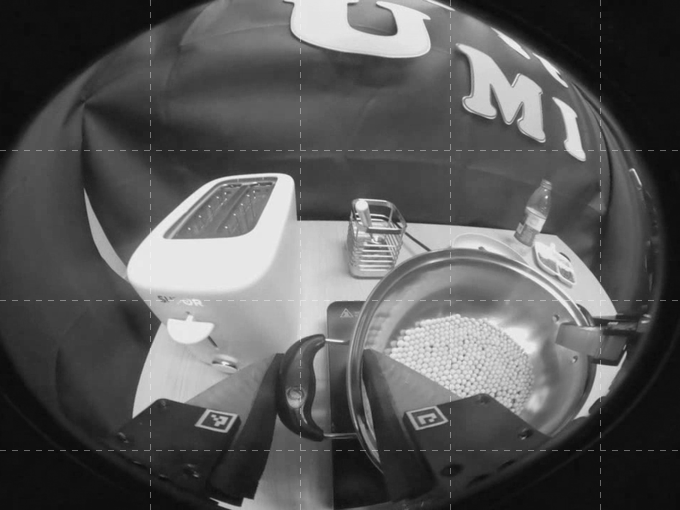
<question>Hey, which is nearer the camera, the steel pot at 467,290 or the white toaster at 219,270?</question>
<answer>The white toaster</answer>
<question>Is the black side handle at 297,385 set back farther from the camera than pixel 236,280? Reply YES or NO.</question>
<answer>NO</answer>
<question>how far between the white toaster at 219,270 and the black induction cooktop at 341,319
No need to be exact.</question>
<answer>156 millimetres</answer>
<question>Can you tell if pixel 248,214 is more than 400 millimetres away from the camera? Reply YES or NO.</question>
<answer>NO</answer>
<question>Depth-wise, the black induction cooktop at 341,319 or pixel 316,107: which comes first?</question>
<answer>The black induction cooktop at 341,319</answer>
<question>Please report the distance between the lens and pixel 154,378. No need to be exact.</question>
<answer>175 millimetres</answer>
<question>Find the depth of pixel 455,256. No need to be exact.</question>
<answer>222 millimetres</answer>
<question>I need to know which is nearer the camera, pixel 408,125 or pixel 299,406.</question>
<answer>Pixel 299,406</answer>
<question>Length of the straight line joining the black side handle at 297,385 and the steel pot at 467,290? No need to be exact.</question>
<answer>221 millimetres</answer>
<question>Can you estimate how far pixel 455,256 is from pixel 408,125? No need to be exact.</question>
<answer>340 millimetres</answer>
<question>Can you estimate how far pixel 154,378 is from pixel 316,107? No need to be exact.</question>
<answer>559 millimetres</answer>
